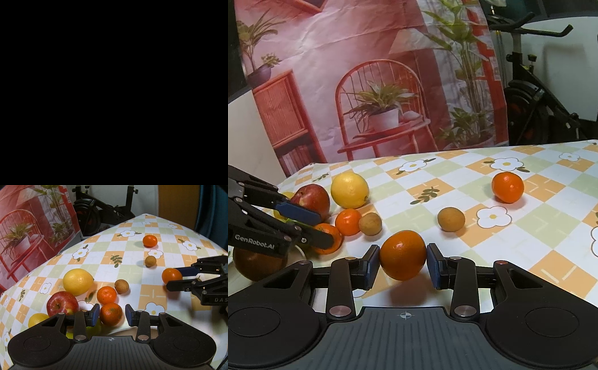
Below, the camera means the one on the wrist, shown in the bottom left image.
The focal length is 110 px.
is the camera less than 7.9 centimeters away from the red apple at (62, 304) No.
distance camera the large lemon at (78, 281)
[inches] 8 inches or so.
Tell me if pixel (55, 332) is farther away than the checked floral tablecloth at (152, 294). No.
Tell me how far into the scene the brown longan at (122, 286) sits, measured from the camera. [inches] Somewhere near 8 inches.
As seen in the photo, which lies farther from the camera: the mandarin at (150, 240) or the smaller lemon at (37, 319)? The mandarin is further.
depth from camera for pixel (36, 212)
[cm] The depth is 55 centimeters.
